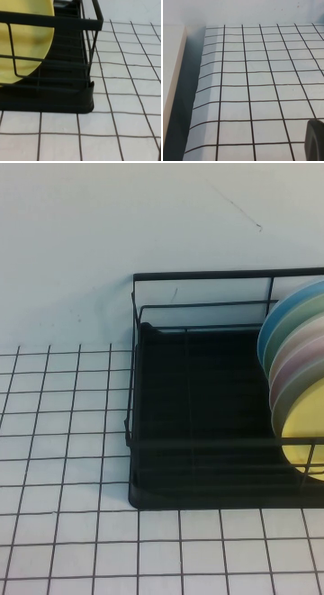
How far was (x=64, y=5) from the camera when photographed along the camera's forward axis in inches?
20.99

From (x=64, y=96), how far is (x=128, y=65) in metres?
0.166

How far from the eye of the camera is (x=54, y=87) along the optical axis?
351 mm

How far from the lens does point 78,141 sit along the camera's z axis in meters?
0.308

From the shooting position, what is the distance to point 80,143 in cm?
30.7

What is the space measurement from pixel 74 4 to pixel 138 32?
0.151 m

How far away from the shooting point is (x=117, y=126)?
33.7 centimetres

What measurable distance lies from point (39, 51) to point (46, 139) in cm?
11.9

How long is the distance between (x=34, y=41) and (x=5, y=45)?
0.132 ft

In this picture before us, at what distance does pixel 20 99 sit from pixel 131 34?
31.2cm

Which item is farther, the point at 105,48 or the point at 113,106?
the point at 105,48

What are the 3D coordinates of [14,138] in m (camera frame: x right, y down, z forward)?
(-0.080, 0.070, 0.299)

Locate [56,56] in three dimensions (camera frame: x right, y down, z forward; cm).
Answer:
(-4.1, -4.0, 41.3)

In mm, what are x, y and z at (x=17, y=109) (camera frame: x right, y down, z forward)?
(-85, 39, 329)

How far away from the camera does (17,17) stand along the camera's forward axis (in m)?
0.247

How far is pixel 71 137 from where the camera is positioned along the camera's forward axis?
311mm

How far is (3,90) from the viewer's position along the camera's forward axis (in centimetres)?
33.5

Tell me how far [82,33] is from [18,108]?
0.687 ft

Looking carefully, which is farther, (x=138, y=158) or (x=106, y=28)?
(x=106, y=28)

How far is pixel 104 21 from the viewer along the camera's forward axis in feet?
1.879

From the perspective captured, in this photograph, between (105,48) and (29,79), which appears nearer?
(29,79)
